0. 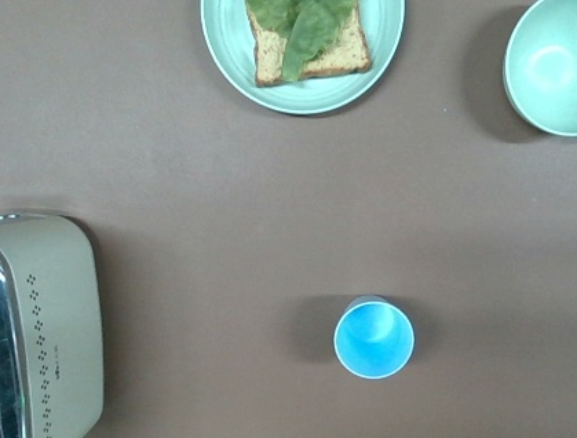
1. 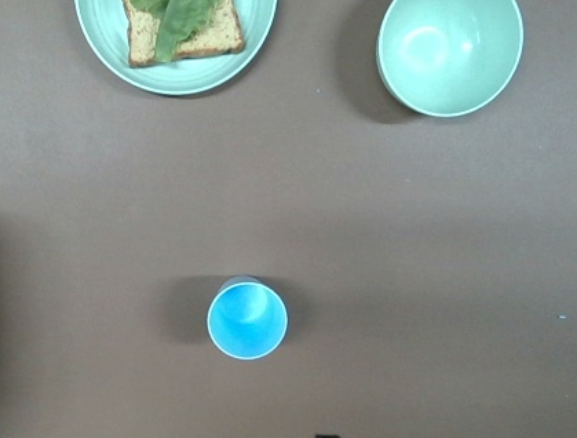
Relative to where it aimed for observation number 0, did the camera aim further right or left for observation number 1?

right

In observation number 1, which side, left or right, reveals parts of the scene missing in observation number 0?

right

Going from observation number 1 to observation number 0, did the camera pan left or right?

left

